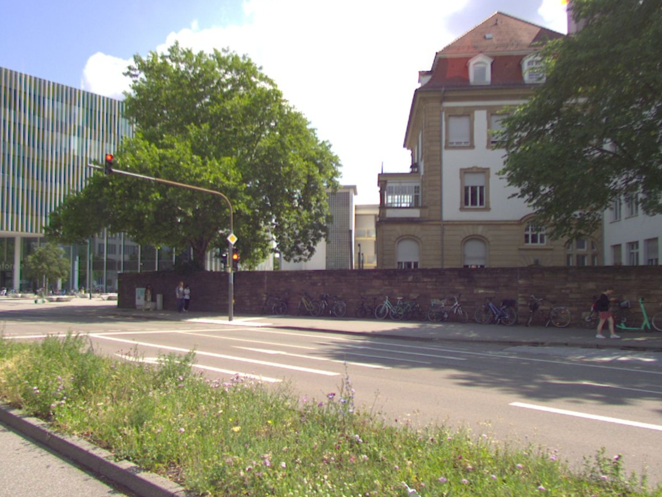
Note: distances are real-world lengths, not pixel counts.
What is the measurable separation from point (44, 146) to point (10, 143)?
422 cm

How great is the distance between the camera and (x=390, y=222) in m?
40.5

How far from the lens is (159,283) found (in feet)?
114

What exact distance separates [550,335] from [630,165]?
7825mm

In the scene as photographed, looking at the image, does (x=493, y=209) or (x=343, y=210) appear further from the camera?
(x=343, y=210)

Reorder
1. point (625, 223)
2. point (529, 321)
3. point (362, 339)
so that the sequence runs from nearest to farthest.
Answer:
point (362, 339) → point (529, 321) → point (625, 223)

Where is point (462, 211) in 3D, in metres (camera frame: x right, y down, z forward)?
(9.23, -2.48, 40.32)

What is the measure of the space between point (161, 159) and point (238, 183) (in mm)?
4724

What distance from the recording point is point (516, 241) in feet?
131

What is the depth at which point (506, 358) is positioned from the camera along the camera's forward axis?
13.5m

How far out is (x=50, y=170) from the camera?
73.0m

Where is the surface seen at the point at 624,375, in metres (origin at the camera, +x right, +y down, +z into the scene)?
(5.69, 2.40, 11.18)

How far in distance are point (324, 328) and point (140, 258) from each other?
60598 mm

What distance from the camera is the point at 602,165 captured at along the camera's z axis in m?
18.3

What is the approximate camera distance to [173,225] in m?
29.1

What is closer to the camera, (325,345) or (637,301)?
(325,345)

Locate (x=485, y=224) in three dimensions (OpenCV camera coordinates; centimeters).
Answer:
(1075, -163, 3992)

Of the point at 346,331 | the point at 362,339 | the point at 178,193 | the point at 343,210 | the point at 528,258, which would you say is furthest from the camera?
the point at 343,210

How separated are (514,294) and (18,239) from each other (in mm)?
74195

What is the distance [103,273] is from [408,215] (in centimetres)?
5167

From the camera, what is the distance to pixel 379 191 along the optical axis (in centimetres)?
4563

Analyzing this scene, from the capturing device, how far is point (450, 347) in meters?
16.6
